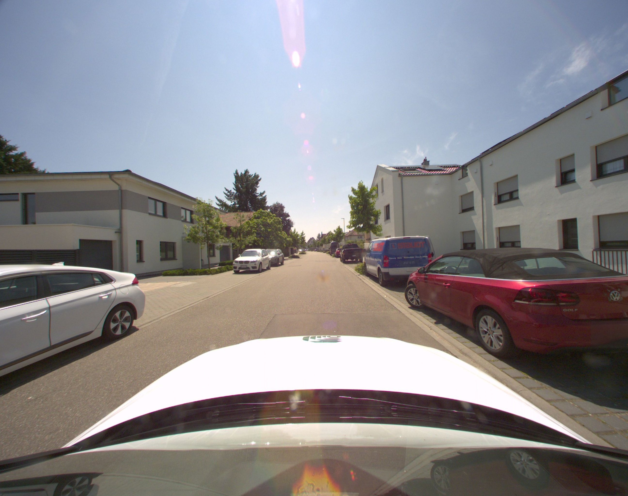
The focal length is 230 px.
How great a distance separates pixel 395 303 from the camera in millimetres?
6496

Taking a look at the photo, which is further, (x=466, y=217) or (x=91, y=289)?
(x=466, y=217)

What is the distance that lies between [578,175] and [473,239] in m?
7.82

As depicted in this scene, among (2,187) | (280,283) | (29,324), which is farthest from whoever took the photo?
(2,187)

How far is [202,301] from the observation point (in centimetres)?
751

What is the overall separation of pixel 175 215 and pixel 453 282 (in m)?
21.3

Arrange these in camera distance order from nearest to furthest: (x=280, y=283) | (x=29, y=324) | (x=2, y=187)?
1. (x=29, y=324)
2. (x=280, y=283)
3. (x=2, y=187)

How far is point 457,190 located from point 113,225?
24604 millimetres

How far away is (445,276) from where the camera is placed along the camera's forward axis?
4.40 m

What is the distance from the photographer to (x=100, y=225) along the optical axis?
47.6 feet

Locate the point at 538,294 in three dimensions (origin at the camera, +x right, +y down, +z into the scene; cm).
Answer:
(254, 55, 271)

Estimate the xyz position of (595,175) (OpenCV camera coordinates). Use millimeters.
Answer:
(11603, -2952, 9830)

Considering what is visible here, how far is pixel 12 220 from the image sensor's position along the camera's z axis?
1445 cm

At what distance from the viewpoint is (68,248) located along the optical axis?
11.7 m

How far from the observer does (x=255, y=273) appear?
53.9 ft

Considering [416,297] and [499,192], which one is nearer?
[416,297]

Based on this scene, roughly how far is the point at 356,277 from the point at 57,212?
60.8 ft

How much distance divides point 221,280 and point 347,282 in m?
6.78

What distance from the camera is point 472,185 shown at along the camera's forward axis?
17175mm

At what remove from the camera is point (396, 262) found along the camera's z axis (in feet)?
28.3

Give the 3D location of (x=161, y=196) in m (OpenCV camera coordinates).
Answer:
(-12.00, -3.81, 17.92)

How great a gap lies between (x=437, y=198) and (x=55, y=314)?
21929mm

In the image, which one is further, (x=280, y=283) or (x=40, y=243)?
(x=40, y=243)
